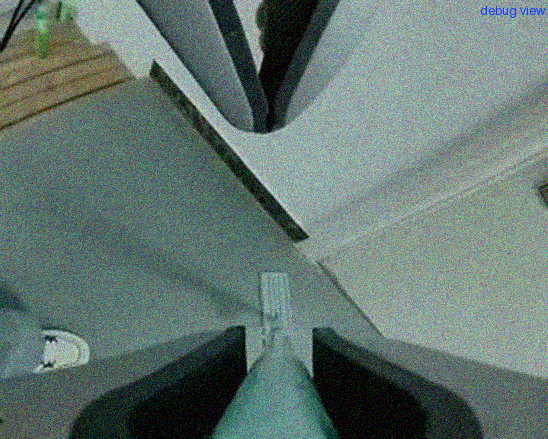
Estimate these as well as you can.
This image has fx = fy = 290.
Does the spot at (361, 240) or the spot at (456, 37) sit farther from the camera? That would be the spot at (361, 240).
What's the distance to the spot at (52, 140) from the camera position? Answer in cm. It's about 86.9 cm away.
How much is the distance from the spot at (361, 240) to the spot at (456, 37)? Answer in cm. It comes to 76.3 cm.
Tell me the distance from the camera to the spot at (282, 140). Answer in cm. 102.2 cm from the camera.
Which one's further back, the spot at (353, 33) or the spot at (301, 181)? The spot at (301, 181) is further away.
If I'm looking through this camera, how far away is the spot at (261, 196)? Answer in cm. Looks like 124.1 cm.
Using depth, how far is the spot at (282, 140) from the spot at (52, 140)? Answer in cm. I get 84.6 cm.
